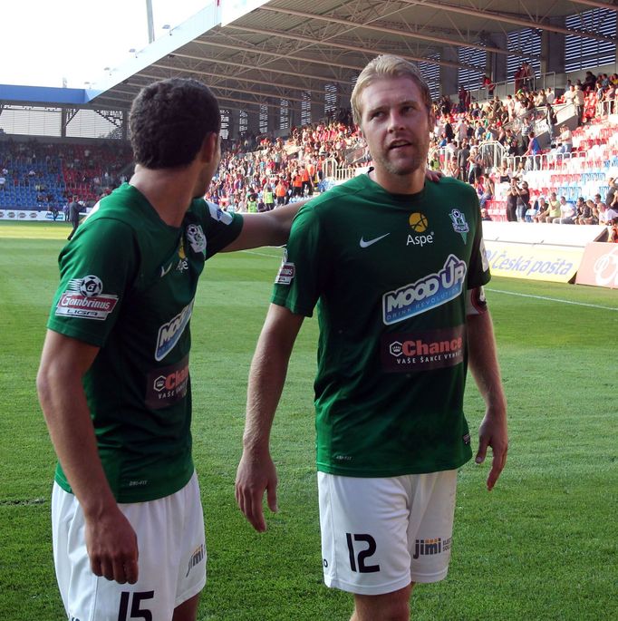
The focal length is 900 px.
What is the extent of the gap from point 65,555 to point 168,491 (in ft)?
1.04

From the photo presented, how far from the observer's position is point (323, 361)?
10.0ft

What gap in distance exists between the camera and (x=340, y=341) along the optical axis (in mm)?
3006

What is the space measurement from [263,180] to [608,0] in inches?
902

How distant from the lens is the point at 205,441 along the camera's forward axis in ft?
21.6

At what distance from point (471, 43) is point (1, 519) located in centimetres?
3555

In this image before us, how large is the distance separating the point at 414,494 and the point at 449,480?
0.15 meters

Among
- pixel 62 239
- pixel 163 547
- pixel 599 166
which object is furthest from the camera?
pixel 62 239

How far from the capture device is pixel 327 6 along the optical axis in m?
33.8

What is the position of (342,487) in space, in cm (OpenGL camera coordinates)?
(11, -57, -292)

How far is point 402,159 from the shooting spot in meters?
3.00

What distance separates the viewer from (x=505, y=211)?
2638 centimetres

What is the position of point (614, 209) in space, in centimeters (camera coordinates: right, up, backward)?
(691, 227, -2042)

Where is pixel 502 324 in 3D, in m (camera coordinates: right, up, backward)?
(2.80, -0.20, -13.10)

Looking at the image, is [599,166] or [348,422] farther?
[599,166]

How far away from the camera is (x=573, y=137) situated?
27484mm

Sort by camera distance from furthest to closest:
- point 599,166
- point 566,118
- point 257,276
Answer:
point 566,118 → point 599,166 → point 257,276

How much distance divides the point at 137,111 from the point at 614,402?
655 cm

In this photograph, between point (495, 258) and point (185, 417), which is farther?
point (495, 258)

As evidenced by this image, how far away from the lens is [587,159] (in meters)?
25.2

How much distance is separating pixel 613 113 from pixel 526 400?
21.2m

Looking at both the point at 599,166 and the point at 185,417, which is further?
the point at 599,166

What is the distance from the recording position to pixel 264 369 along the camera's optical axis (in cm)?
299
